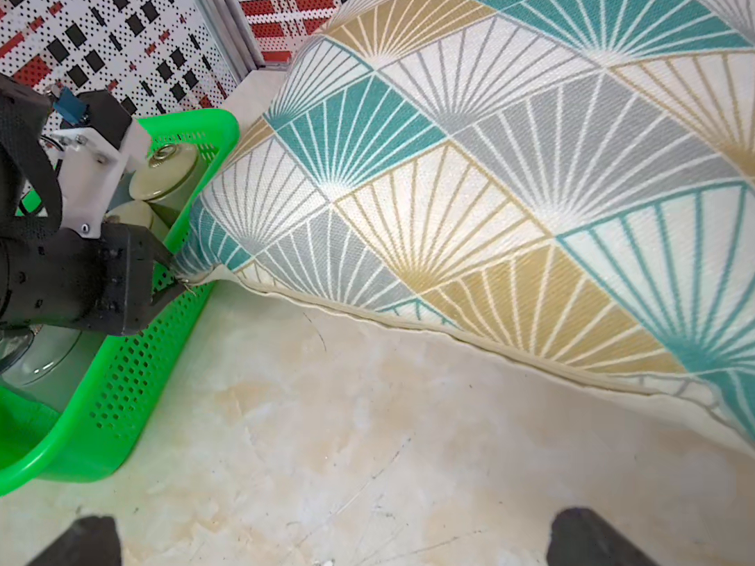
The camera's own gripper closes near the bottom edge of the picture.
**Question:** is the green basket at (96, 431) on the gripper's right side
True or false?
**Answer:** false

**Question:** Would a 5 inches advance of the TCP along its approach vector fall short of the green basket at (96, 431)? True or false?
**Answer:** true

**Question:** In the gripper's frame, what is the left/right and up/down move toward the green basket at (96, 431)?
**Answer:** 6.8 inches left, 6.2 inches down

